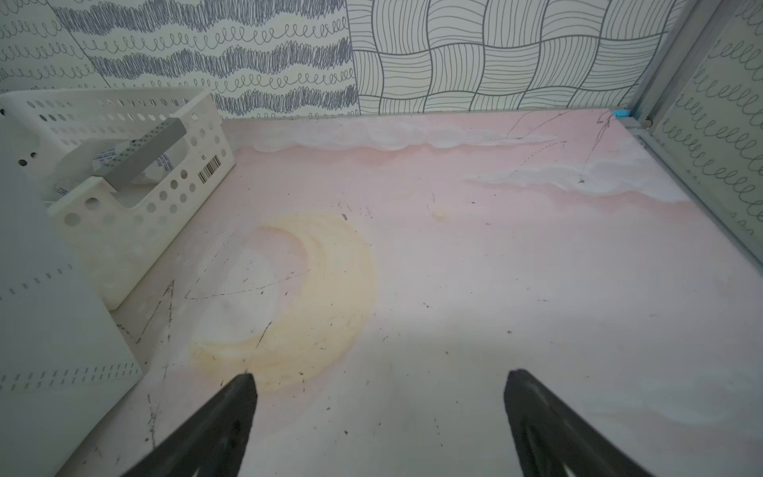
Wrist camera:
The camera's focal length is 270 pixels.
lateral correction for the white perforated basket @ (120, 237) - left
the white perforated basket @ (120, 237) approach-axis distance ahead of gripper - 0.120 m
